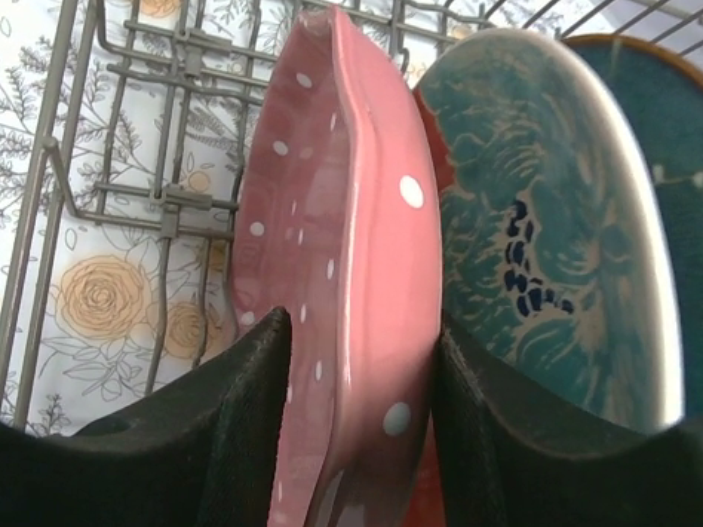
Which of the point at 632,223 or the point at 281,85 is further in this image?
the point at 281,85

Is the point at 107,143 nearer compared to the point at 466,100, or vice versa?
the point at 466,100

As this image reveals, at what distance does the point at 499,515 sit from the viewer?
69mm

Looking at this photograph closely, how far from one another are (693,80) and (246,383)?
13.7 centimetres

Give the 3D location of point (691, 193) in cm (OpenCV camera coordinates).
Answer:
(9.2, -1.9, 15.4)

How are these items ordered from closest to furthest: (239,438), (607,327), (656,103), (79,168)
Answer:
(239,438)
(607,327)
(656,103)
(79,168)

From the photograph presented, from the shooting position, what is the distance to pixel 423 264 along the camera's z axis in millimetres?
118

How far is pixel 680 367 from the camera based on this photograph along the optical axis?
0.329 feet

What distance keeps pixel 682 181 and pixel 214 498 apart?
0.146 metres

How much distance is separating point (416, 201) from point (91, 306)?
0.659ft

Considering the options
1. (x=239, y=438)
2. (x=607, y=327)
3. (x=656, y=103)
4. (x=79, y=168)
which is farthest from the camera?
(x=79, y=168)

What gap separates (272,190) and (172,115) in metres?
0.082

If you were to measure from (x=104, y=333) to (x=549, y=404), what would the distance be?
0.231m

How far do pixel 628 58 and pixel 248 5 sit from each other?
217mm

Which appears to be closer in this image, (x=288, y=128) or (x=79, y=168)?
(x=288, y=128)

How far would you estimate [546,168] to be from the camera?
0.161 meters

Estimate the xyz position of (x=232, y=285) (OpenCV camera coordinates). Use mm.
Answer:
(-57, 10, 280)

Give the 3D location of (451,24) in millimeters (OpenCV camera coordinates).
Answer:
(63, -151, 362)

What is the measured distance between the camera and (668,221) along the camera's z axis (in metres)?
0.163

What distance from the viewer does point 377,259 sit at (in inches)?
4.31

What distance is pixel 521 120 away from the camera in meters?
0.172

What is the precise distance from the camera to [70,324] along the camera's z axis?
0.864ft

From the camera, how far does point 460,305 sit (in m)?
0.213
